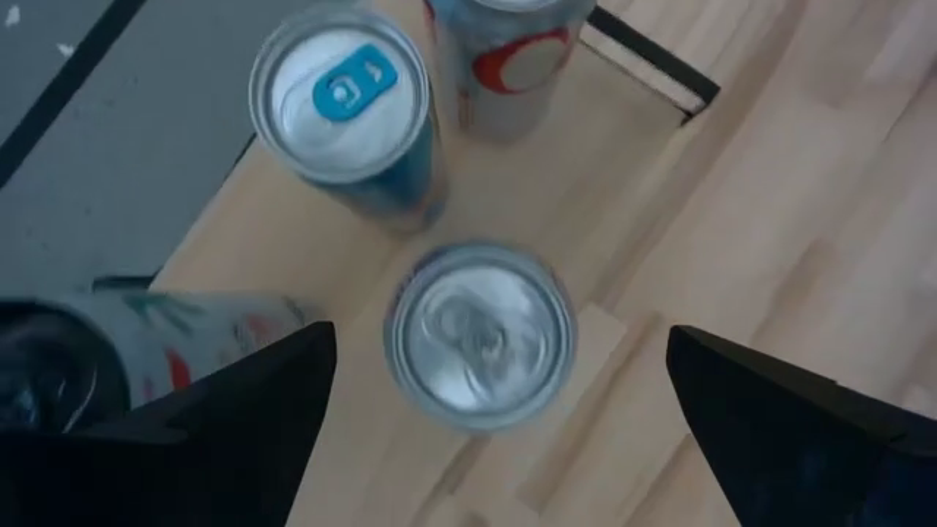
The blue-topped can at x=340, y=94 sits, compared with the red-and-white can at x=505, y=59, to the left in the photo.
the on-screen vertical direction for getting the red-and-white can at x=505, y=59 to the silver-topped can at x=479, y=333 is down
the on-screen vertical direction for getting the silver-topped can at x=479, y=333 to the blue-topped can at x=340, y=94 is up
